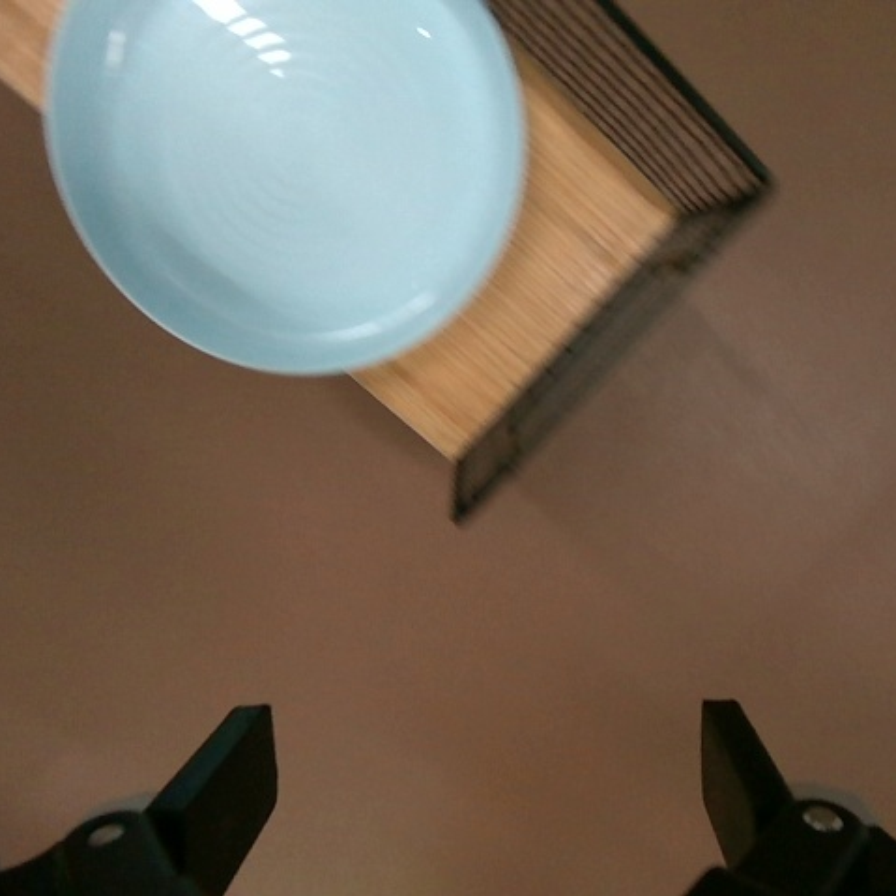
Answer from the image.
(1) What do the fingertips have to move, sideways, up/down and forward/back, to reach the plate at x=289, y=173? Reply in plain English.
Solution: 92 millimeters left, 160 millimeters up and 161 millimeters forward, relative to the hand.
